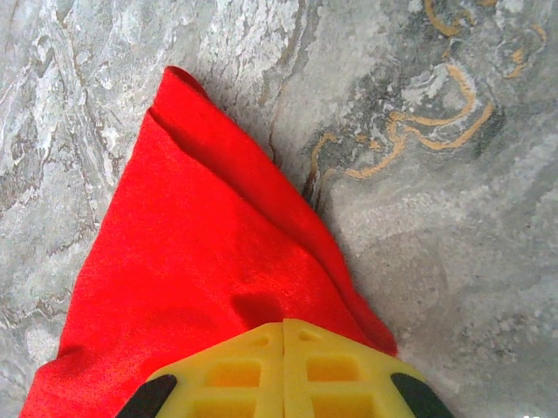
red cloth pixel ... (193, 260)
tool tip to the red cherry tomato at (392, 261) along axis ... no red cherry tomato in this image
